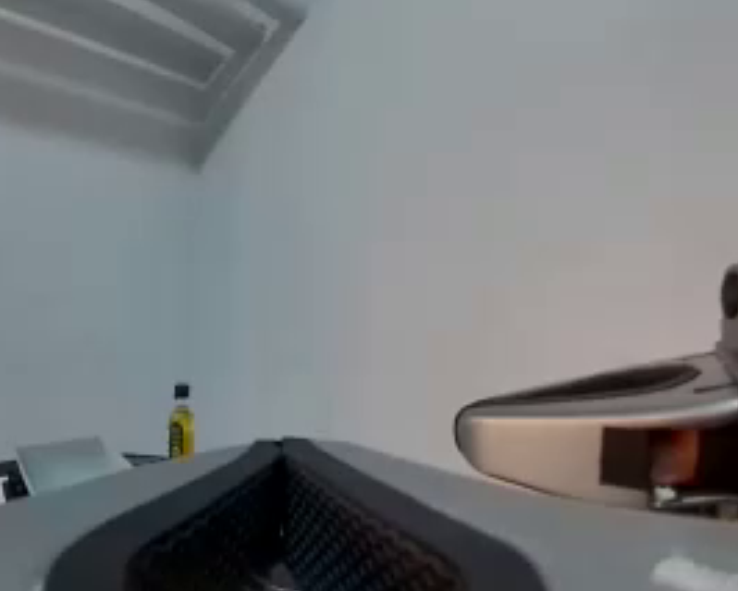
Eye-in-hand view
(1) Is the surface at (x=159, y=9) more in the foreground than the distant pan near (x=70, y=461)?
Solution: No
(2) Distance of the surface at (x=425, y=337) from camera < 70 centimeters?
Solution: No
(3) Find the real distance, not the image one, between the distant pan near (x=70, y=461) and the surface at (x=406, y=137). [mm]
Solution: Approx. 1009 millimeters
